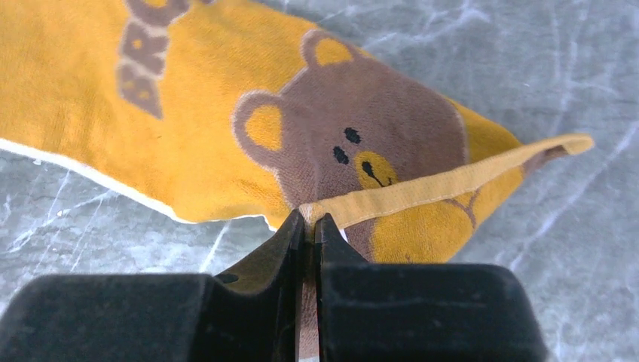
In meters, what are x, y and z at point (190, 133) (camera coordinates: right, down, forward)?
(-0.081, -0.028, 0.195)

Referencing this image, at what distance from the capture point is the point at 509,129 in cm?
25.0

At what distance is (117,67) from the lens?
19.7 centimetres

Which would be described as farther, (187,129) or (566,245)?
(566,245)

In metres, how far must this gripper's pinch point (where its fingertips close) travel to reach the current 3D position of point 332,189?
0.039

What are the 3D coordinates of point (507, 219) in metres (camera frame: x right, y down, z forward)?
(0.144, 0.032, 0.256)

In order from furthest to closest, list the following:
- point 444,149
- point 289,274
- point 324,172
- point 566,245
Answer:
1. point 566,245
2. point 444,149
3. point 324,172
4. point 289,274

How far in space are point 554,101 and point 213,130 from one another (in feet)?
0.833

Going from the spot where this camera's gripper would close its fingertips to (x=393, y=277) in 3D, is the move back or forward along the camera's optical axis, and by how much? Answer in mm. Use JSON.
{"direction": "back", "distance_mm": 116}

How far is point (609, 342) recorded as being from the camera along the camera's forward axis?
0.916 ft

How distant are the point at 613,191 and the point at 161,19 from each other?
14.18 inches

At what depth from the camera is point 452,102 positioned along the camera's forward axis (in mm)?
219

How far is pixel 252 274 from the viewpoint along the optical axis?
77 millimetres

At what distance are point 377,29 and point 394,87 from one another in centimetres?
5.1

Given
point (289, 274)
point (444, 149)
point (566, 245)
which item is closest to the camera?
point (289, 274)

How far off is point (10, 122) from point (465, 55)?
303mm

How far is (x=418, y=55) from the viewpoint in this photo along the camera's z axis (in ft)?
0.771

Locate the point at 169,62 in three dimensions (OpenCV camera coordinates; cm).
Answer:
(-9.3, -7.0, 19.4)

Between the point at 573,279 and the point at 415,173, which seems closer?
the point at 415,173

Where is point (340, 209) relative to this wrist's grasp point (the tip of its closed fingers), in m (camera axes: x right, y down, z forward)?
(0.013, -0.004, 0.010)

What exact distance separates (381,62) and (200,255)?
0.180 meters

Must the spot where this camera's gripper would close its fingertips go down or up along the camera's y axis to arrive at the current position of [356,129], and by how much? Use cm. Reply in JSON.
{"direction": "up", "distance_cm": 4.9}

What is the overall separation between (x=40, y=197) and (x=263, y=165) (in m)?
0.154

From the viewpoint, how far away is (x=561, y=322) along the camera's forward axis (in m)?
0.271

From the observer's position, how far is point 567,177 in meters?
0.260

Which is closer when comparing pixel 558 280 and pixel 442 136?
pixel 442 136

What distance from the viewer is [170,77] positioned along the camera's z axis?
0.636ft
